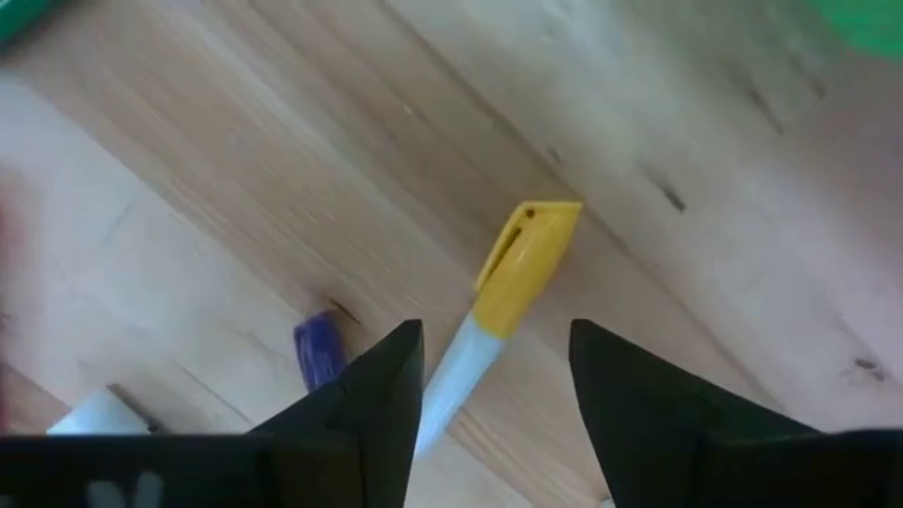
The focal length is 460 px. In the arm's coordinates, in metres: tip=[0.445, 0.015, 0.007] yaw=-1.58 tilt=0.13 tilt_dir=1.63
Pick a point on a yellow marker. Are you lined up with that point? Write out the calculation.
Yellow marker: at (534, 239)
Where the gripper would land: (497, 320)
Error right in the picture: about 0.008 m
Error up in the picture: about 0.021 m
Picture right, in the arm's axes = (cos(yaw), sin(yaw)) = (cos(-1.58), sin(-1.58)) = (-0.009, -1.000)
Picture up, in the arm's axes = (-sin(yaw), cos(yaw)) = (1.000, -0.009)
Move = error right * picture right + error up * picture up = 0.008 * (-0.009, -1.000) + 0.021 * (1.000, -0.009) = (0.021, -0.008) m
New position = tip + move = (0.445, 0.015) + (0.021, -0.008) = (0.466, 0.007) m
Distance to move = sqrt(0.021^2 + (-0.008)^2) = 0.022 m
Lined up (within 0.02 m)? 0.022 >= 0.02, so no
